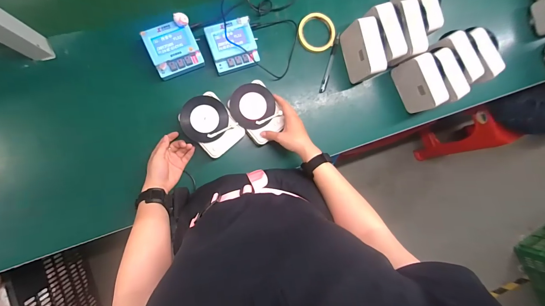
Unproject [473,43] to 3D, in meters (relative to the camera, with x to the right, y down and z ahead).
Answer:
(0.473, -0.258, 0.588)

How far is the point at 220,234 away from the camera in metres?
0.292

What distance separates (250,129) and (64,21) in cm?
64.2

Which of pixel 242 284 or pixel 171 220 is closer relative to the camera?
pixel 242 284

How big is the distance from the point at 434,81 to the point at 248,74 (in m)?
0.431

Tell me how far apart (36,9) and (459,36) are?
1081 mm

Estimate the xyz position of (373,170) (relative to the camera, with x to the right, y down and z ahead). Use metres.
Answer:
(0.650, 0.110, 1.610)

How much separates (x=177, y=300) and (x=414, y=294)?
21.1 centimetres

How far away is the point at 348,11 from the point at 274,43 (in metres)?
0.216

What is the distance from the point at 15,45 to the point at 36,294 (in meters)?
0.910

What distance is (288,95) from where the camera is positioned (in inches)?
24.69

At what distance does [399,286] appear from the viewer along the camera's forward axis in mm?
227

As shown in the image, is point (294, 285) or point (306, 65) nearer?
point (294, 285)

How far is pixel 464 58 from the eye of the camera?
0.603 metres

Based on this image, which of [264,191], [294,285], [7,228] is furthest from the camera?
[7,228]

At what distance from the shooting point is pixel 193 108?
543 mm

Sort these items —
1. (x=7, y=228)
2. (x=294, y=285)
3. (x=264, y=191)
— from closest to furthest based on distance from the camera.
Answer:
1. (x=294, y=285)
2. (x=264, y=191)
3. (x=7, y=228)

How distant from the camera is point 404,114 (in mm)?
676

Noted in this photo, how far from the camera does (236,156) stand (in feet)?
2.020

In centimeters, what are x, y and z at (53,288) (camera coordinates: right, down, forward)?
(-86.2, 53.3, 98.4)

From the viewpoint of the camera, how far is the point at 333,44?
2.078 ft

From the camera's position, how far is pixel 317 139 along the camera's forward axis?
0.652 metres

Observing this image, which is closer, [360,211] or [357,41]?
[360,211]
